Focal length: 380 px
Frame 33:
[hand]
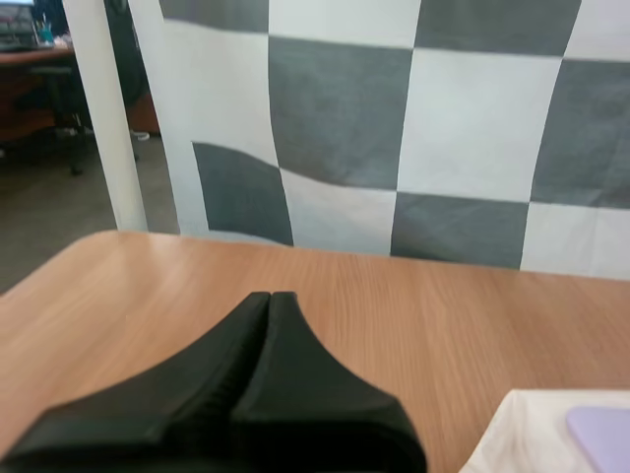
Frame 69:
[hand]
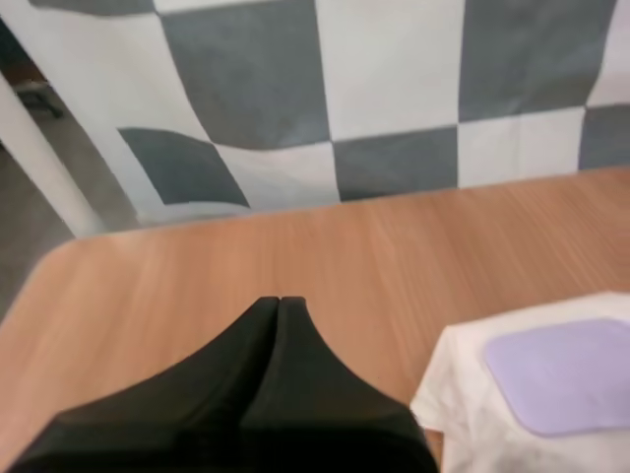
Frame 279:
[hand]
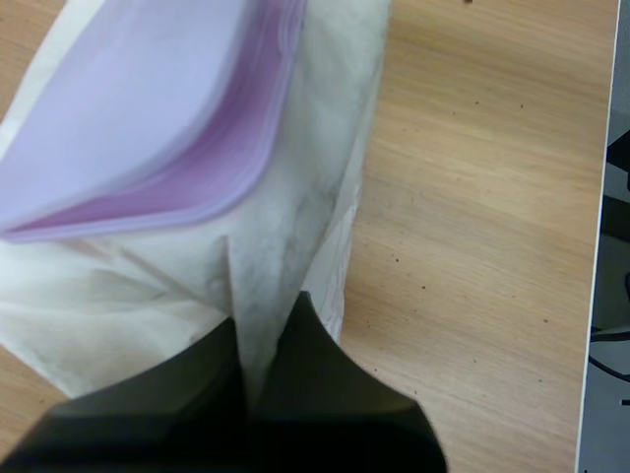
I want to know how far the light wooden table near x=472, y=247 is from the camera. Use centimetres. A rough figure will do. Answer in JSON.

{"estimate_cm": 17}

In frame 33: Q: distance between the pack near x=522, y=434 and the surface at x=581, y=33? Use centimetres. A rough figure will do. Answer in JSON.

{"estimate_cm": 38}

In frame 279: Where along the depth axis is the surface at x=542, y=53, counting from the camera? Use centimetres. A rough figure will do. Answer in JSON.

{"estimate_cm": 22}

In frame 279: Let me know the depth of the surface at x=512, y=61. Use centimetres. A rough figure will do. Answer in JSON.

{"estimate_cm": 21}

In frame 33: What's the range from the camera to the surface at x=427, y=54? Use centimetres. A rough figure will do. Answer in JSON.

{"estimate_cm": 40}

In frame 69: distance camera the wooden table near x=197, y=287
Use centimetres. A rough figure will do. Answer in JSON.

{"estimate_cm": 42}

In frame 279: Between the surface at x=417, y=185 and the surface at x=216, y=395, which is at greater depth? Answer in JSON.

{"estimate": "surface at x=417, y=185"}

